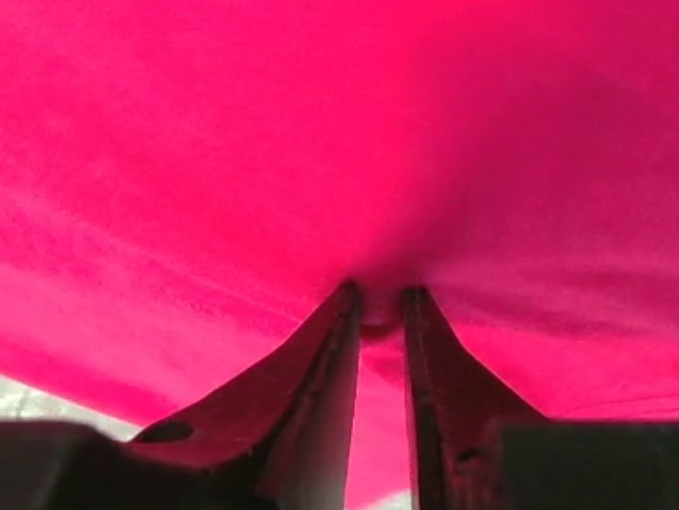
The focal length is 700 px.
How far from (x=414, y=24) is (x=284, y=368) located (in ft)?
0.163

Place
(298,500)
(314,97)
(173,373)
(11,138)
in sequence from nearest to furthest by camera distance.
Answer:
(298,500), (314,97), (11,138), (173,373)

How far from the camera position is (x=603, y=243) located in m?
0.111

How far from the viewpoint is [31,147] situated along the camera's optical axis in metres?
0.123

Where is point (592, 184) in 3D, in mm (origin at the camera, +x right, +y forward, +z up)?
(38, 103, 11)

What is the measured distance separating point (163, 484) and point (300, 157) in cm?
7.3

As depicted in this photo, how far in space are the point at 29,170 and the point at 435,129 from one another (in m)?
0.074

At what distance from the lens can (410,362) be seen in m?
0.102

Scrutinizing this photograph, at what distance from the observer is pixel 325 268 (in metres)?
0.137

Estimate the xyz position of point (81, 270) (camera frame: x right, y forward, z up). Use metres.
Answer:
(-0.055, 0.155, -0.003)

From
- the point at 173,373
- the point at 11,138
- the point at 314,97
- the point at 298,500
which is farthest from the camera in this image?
the point at 173,373

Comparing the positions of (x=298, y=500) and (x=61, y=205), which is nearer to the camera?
(x=298, y=500)

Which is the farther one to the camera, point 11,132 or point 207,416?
point 11,132

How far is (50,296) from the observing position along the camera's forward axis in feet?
0.553

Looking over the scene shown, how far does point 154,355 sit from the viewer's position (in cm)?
18.7

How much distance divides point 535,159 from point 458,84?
0.059 ft

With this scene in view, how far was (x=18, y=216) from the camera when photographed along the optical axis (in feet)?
0.463

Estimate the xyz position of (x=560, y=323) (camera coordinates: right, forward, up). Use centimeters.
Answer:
(4.4, 13.7, -1.4)

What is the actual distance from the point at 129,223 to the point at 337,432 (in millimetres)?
55

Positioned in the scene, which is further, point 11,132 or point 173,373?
point 173,373

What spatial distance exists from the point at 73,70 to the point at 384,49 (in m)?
0.049

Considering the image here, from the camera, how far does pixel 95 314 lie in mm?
172

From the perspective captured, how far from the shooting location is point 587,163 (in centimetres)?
10.0
